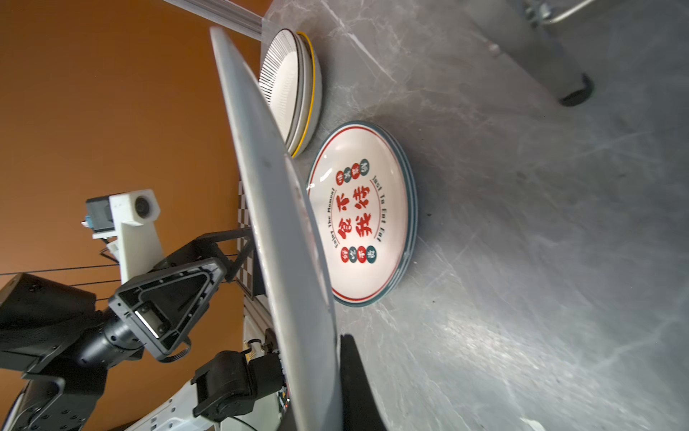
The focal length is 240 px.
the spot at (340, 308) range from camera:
34 centimeters
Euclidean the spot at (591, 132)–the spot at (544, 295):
10 centimeters
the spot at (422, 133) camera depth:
24 centimeters
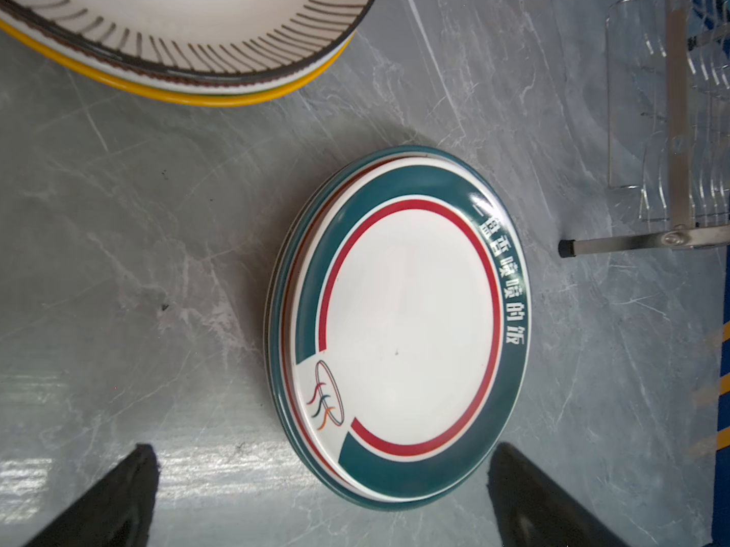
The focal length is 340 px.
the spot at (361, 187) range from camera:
18 centimeters
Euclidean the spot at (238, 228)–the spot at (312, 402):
9 centimeters
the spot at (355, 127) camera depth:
22 centimeters
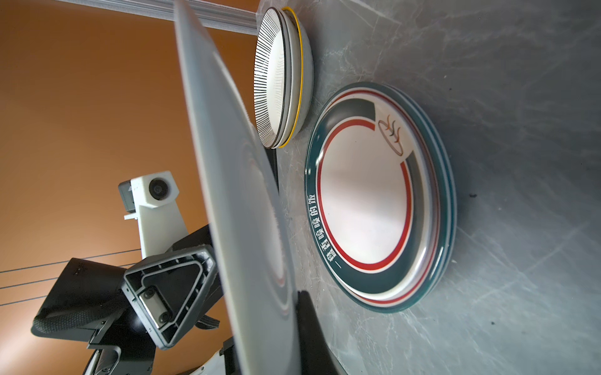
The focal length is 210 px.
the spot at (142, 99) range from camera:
58 centimeters
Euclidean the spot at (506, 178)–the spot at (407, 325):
14 centimeters
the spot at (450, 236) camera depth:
13 centimeters
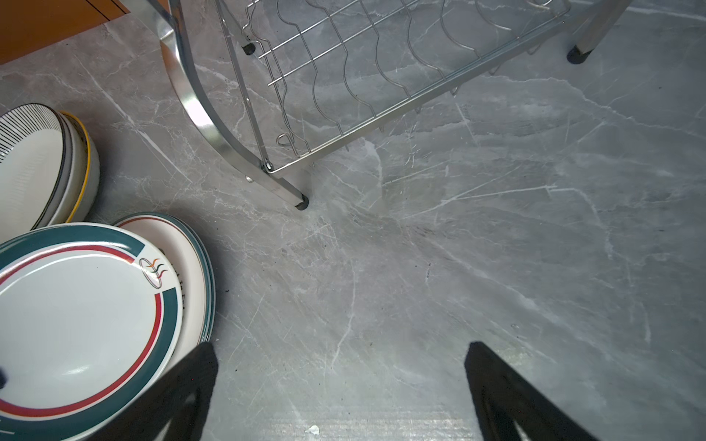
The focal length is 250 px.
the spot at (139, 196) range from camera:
33 centimeters
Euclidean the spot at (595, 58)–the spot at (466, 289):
25 centimeters
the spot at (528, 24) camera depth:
27 centimeters
